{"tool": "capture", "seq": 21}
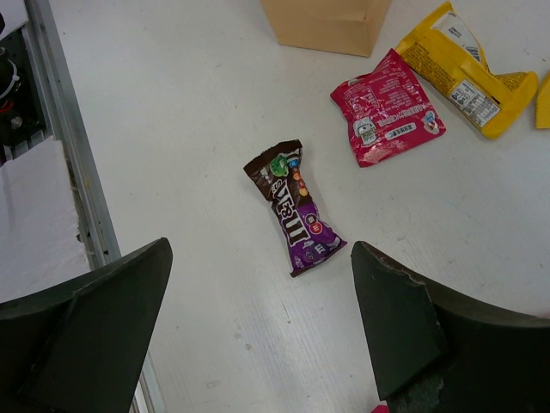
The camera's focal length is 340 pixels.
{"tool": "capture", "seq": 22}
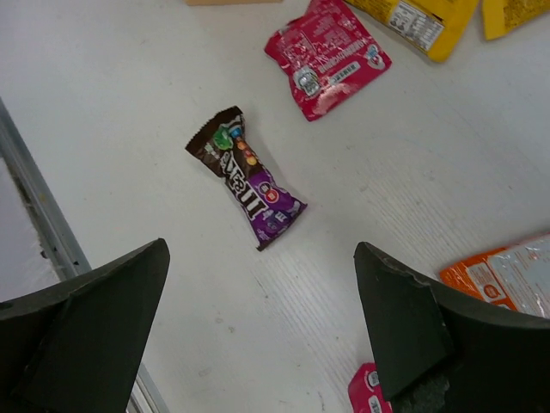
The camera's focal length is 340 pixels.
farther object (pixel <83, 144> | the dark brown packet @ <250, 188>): pixel <83, 144>
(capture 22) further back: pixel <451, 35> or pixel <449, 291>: pixel <451, 35>
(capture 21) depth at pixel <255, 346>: 33 centimeters
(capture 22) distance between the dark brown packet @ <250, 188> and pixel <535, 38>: 26 centimeters
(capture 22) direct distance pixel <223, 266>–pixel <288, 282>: 7 centimeters
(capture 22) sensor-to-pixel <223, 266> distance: 33 centimeters
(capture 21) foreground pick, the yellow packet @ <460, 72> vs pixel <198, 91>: the yellow packet @ <460, 72>
